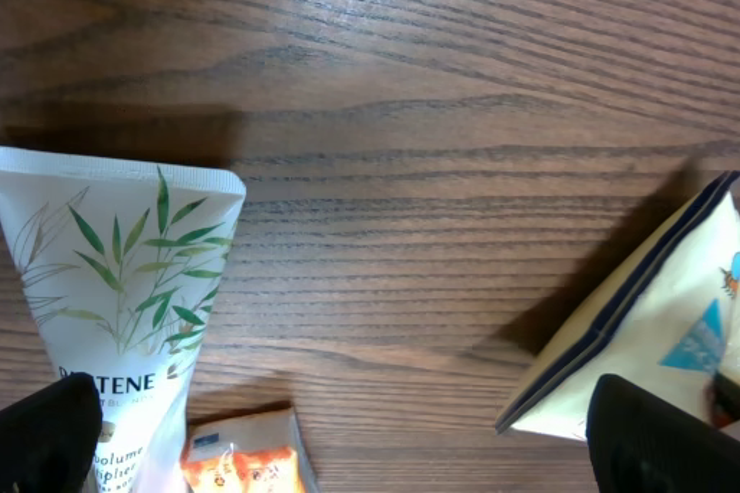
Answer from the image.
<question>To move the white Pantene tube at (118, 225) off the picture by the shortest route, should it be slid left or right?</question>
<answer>Left</answer>
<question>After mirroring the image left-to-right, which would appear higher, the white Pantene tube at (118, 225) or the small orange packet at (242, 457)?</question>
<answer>The white Pantene tube</answer>
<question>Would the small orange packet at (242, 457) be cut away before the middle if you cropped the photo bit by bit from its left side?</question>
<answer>Yes</answer>
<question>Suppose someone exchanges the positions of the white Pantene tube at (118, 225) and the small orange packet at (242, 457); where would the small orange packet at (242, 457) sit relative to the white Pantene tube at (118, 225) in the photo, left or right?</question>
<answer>Left</answer>
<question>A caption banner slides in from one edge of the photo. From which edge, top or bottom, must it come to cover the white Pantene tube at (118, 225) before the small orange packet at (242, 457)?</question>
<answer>Top</answer>
